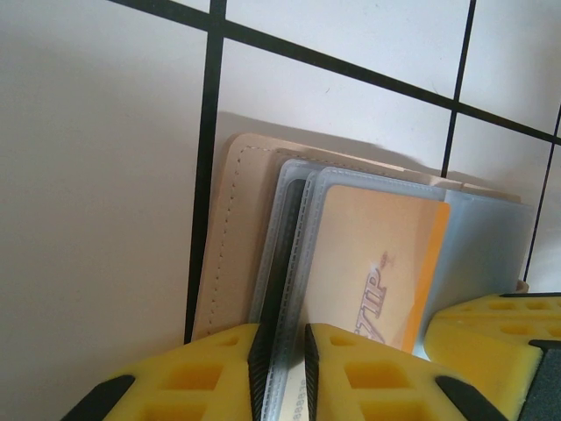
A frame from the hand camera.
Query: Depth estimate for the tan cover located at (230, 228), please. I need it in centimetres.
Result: approximately 8.7cm
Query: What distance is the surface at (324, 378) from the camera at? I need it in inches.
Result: approximately 2.5in
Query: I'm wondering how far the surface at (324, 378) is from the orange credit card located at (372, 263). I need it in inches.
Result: approximately 2.0in
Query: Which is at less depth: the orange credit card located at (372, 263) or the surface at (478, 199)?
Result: the orange credit card located at (372, 263)
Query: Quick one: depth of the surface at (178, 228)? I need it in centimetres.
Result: approximately 8.2cm
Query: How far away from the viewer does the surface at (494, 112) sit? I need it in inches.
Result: approximately 5.9in
